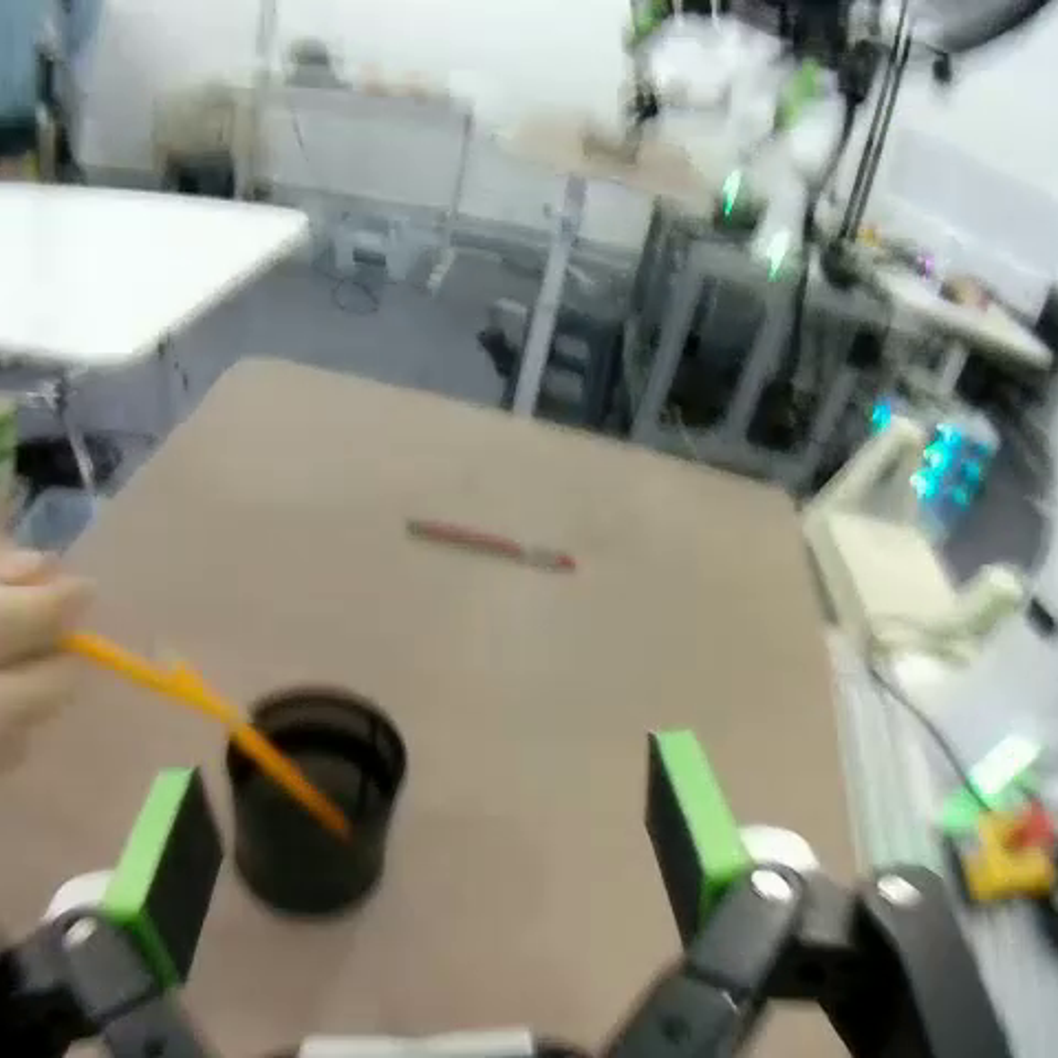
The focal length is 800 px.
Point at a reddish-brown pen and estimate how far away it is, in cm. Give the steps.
Pixel: (490, 545)
Edges: (406, 524), (575, 565)
Span in the image = sqrt((575 - 406)^2 + (565 - 524)^2) = 174 px
Physical span: about 14.1 cm
Depth = focal length * physical span / span in the image = 800 * 14.1 / 174 = 64.8 cm
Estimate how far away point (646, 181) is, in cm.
204.0
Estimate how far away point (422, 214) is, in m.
4.019
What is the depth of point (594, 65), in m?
3.353
